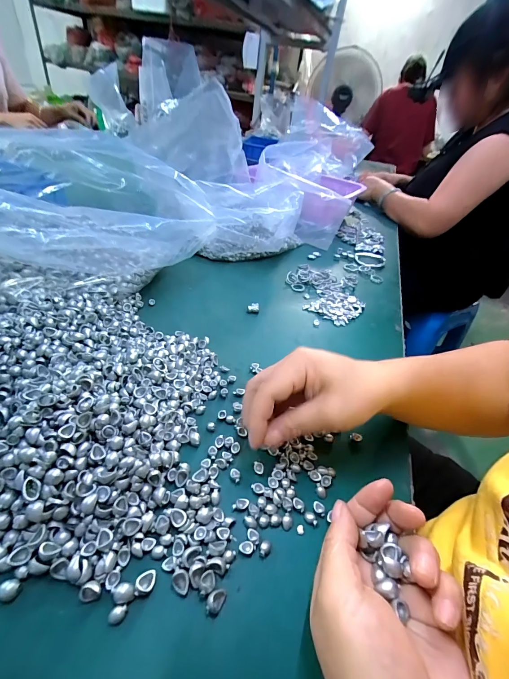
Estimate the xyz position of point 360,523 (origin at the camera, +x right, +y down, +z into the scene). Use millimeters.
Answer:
(69, 120, 203)

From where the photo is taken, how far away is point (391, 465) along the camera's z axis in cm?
28.0

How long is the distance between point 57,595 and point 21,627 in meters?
0.019

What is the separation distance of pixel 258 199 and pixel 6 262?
428mm

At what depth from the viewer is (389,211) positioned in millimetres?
833

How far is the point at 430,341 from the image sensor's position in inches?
41.22

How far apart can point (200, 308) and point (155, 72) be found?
1.130 meters

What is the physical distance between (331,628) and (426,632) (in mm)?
58

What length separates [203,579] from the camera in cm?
19.3

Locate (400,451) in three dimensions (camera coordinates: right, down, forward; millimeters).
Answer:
(136, 104, 290)

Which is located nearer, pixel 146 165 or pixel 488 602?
pixel 488 602

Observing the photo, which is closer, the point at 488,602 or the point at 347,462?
the point at 488,602

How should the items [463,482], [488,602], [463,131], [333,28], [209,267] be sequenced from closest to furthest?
[488,602], [463,482], [209,267], [463,131], [333,28]

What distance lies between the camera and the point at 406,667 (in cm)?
13.4

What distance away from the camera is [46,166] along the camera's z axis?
1.263 ft

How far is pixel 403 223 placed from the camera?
82.2 cm

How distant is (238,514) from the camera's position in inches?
9.02

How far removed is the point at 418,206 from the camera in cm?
75.9

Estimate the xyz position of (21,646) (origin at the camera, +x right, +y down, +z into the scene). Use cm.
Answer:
(-12.2, 16.1, 16.4)

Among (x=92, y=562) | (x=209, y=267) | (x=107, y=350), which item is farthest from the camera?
(x=209, y=267)

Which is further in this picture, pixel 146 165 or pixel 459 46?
pixel 459 46

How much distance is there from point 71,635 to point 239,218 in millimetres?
498

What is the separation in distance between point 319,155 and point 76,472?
759 mm
